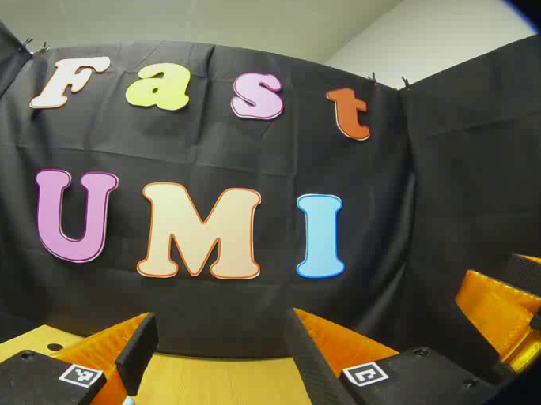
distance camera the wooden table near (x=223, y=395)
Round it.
Estimated at 17 inches.

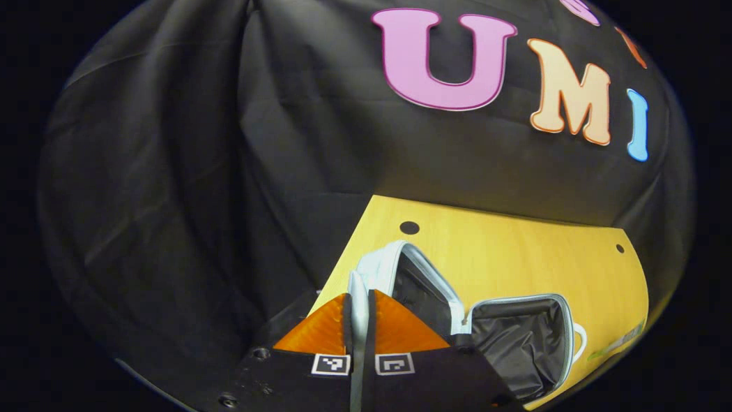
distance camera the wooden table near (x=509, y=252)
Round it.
Estimated at 19 inches.

